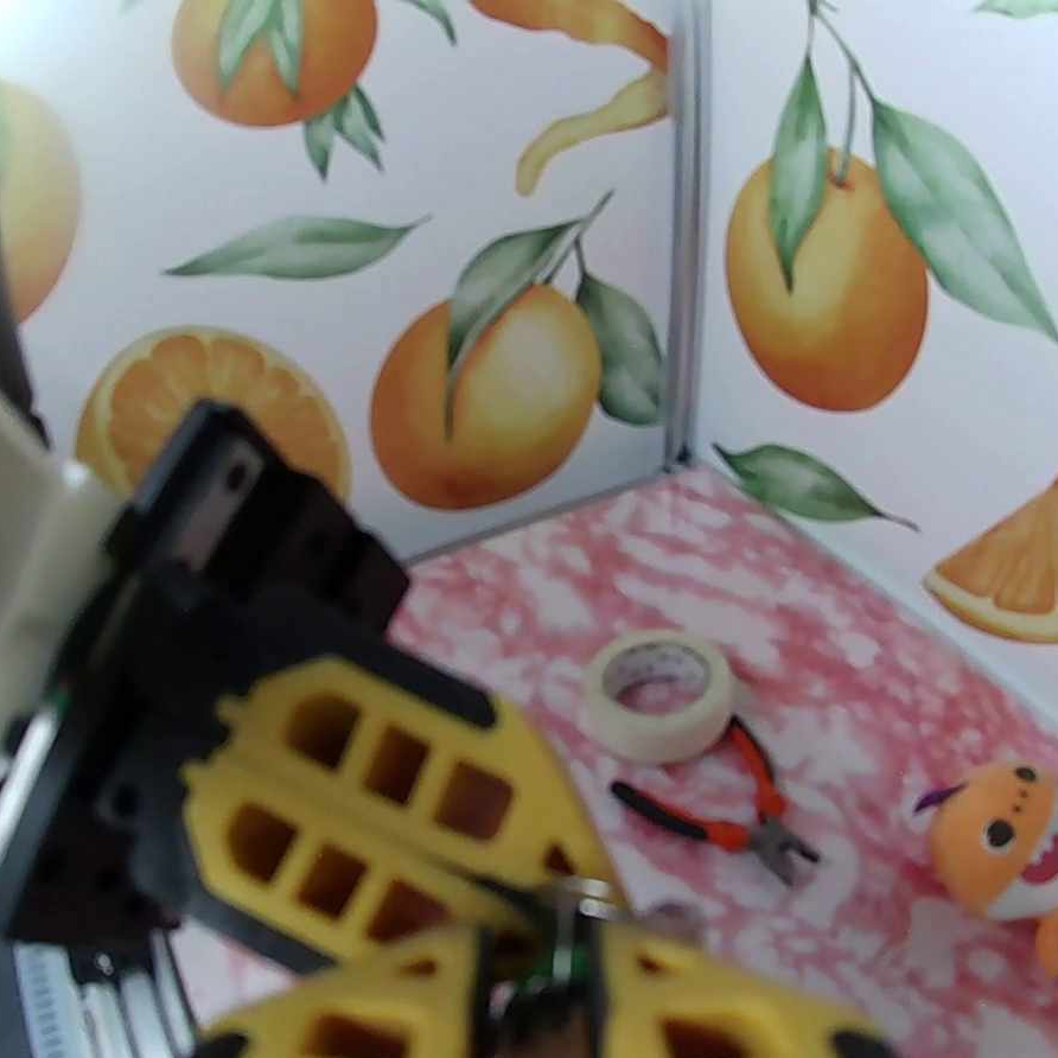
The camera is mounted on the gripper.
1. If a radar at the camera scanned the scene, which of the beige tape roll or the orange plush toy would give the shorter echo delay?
The orange plush toy
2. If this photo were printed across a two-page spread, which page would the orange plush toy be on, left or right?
Right
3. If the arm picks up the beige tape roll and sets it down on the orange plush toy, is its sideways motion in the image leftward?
No
